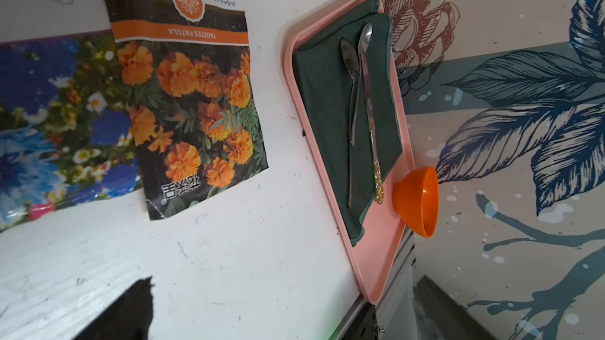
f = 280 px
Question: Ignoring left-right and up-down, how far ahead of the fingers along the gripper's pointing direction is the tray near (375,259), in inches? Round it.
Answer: Approx. 9 inches.

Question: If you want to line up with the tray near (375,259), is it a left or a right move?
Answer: From what I can see, right.

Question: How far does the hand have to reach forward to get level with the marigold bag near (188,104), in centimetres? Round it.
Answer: 12 centimetres.

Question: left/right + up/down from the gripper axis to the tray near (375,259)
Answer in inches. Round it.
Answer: Move the gripper 6 inches right and 11 inches down.

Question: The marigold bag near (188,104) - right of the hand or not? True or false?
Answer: False.

